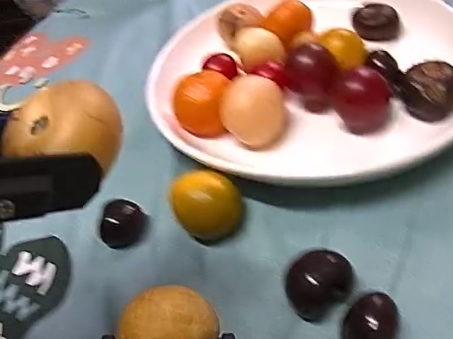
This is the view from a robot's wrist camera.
Would the small yellow-brown fruit near (168, 336) need a longer hook than the small dark fruit near (122, 223) to pull it in to the camera? No.
Because of the small dark fruit near (122, 223), which side of the frame is the safe lane, left or right? Right.
Does the yellow-orange fruit near (206, 205) sit sideways between the small dark fruit near (122, 223) and the image's left edge? No.
If the small yellow-brown fruit near (168, 336) were put where the small dark fruit near (122, 223) is and the small dark fruit near (122, 223) where the small yellow-brown fruit near (168, 336) is, would the small dark fruit near (122, 223) be moving away from the camera? No.
